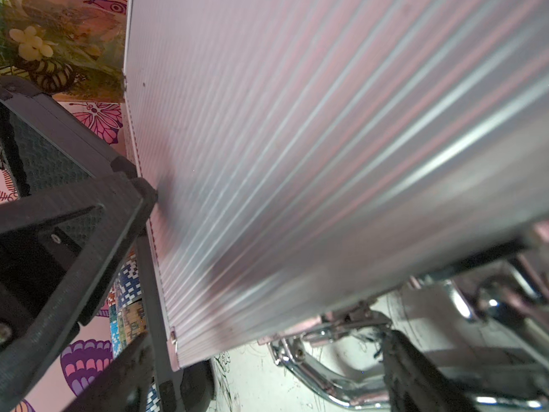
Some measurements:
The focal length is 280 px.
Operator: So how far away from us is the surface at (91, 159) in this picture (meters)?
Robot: Roughly 0.322 meters.
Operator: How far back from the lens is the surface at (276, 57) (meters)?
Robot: Roughly 0.066 meters.
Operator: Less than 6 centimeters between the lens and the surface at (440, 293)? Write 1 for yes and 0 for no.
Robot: 0
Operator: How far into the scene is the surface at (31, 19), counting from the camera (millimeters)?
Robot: Roughly 379 millimeters.
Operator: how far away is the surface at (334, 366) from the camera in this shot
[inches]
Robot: Roughly 5.8 inches.
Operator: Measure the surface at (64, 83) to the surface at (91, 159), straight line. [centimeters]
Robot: Roughly 21.0 centimeters.
